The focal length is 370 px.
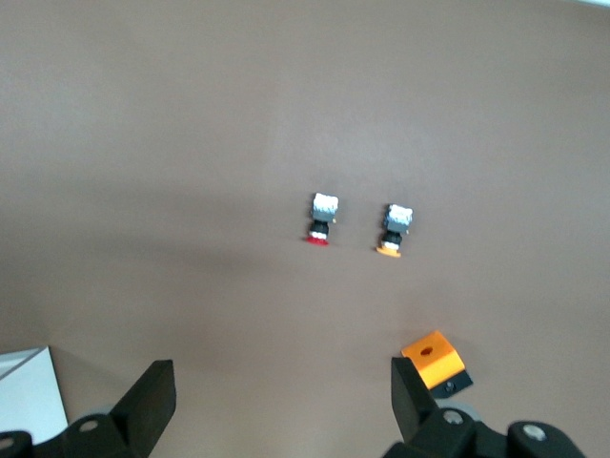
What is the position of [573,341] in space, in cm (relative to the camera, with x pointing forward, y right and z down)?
(62.7, 45.6, 19.0)

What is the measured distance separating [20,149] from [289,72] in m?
0.421

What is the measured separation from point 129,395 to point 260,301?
19.07 inches

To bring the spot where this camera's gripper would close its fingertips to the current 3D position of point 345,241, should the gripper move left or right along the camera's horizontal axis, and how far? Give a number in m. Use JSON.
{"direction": "right", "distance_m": 0.072}

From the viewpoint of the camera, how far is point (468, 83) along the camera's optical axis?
556 millimetres

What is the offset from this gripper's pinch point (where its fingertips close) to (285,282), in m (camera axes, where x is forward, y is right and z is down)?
(0.433, -0.025, 0.025)

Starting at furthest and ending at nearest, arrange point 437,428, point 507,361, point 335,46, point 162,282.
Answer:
point 507,361 → point 162,282 → point 335,46 → point 437,428

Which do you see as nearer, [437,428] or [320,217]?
[437,428]

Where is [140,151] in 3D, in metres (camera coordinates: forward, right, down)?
(0.558, -0.253, -0.120)

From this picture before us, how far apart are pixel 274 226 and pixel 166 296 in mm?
210

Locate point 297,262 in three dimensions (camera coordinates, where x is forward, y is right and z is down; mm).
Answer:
(592, -15, 52)

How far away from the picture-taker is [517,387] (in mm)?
638

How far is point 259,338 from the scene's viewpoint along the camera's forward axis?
2.001 feet

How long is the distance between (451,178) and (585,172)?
21.7 cm

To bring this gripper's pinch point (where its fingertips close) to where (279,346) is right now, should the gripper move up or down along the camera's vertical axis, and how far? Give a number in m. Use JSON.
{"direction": "down", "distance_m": 0.134}

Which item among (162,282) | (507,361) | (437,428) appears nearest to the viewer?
(437,428)

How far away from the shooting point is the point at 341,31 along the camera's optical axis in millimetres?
538

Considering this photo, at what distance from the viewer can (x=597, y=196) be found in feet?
1.930

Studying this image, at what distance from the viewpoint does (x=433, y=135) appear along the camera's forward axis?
0.567 m

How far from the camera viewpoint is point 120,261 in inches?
22.94

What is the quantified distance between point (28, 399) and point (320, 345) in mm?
441

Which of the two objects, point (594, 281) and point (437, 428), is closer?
point (437, 428)

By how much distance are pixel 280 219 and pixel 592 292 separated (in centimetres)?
53.6

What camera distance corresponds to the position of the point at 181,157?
1.841ft

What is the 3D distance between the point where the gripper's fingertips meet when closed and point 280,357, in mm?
479

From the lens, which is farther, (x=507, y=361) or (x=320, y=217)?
(x=507, y=361)

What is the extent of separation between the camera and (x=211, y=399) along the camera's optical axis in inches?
24.60
